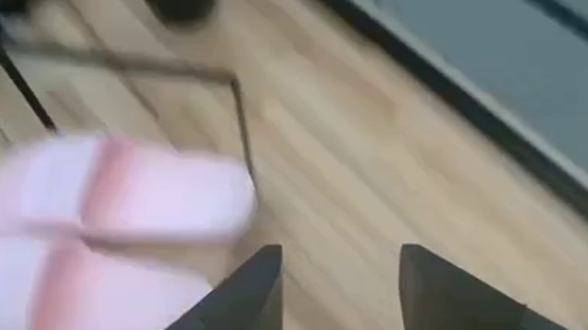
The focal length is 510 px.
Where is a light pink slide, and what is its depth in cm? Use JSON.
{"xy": [92, 186], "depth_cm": 42.8}
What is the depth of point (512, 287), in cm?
47.3
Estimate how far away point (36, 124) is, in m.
0.571
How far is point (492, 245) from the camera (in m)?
0.490
